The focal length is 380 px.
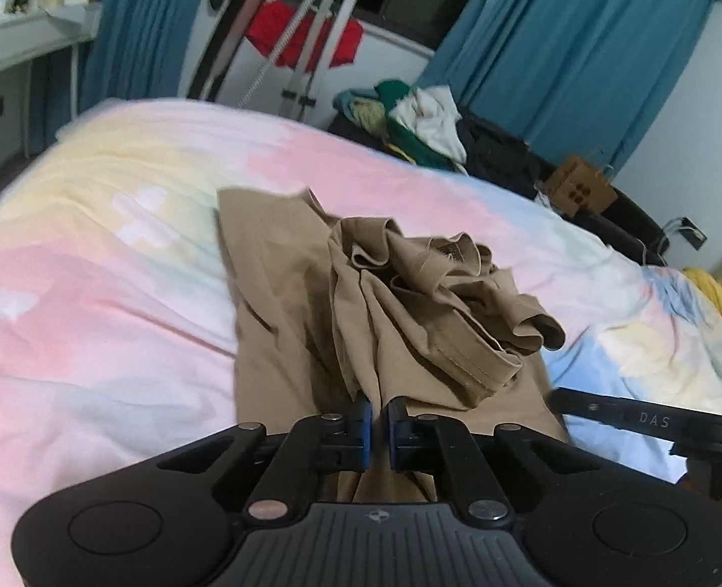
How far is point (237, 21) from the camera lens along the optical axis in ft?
2.283

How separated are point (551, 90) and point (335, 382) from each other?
6.221ft

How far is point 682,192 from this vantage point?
4.343ft

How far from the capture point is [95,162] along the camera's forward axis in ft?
0.936

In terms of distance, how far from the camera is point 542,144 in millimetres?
1667

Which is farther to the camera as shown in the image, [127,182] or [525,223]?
[525,223]

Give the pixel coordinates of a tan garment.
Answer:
(376, 312)

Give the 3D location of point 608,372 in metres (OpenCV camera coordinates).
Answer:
(0.319, 0.100, 0.397)

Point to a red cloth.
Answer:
(301, 35)

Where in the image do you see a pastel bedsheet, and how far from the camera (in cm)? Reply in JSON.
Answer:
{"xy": [99, 287], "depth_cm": 20.2}

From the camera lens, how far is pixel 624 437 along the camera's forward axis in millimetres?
308

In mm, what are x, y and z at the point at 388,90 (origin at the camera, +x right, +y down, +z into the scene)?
(99, -788, 1296)

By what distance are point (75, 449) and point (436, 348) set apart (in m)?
0.197

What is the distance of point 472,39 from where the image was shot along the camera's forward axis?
4.152 feet

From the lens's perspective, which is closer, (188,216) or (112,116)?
(188,216)

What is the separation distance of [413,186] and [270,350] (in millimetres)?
396

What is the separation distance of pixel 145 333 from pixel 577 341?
0.464 m

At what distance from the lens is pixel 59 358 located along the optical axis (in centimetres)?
15.7

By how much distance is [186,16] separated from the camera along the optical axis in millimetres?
1113

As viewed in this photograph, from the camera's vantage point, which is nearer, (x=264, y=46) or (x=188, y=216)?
(x=188, y=216)
